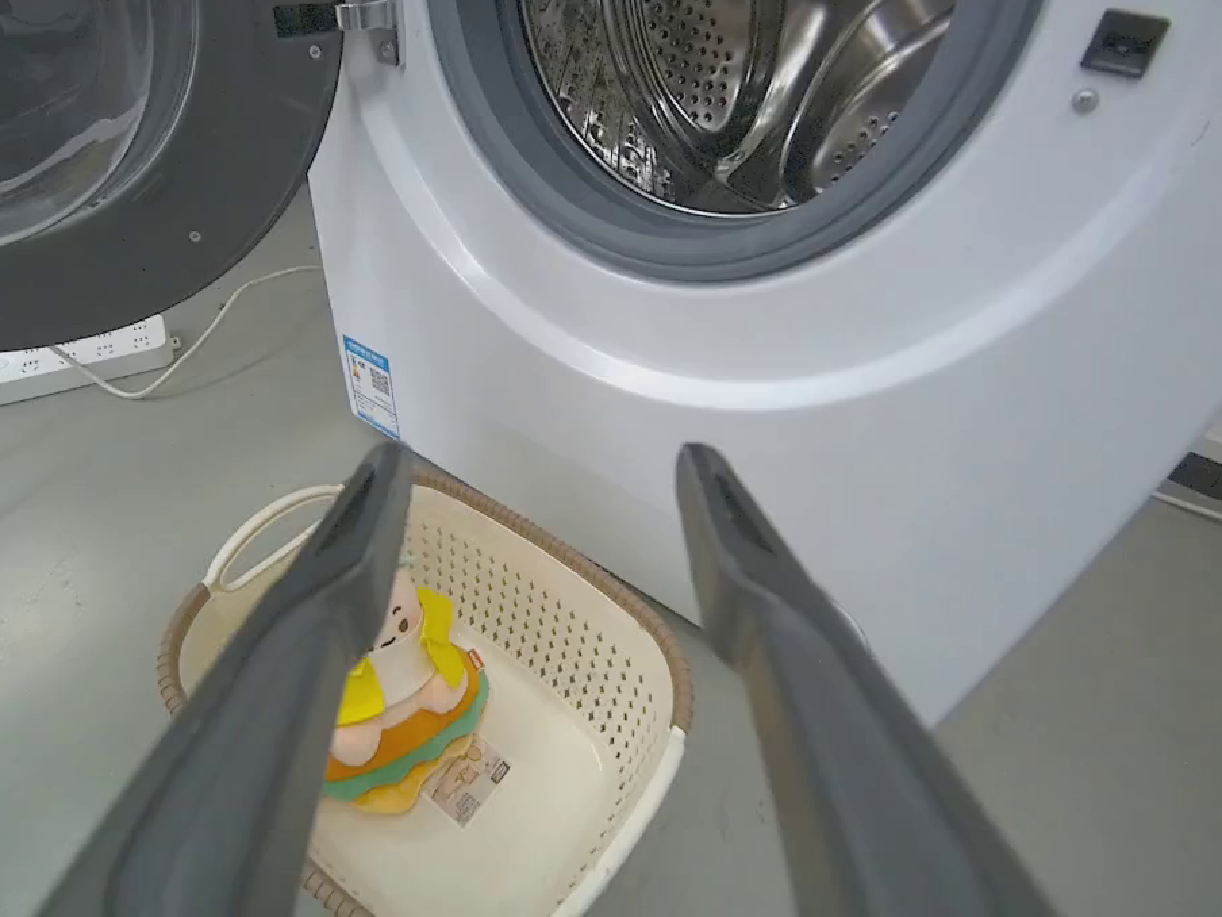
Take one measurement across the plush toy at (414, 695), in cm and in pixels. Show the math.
True span ≈ 13.8 cm
Endpoints: (362, 807), (453, 614)
Span in the image = √((453 - 362)² + (807 - 614)²) = 213 px
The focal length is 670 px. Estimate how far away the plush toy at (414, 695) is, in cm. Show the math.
Depth = focal length × true span / span in the image = 670 × 13.8 / 213 = 43.4 cm
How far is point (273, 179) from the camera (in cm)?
46.1
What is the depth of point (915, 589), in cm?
39.9
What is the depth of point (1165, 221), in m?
0.24
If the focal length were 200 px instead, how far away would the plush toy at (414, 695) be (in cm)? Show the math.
Depth = focal length × true span / span in the image = 200 × 13.8 / 213 = 13.0 cm
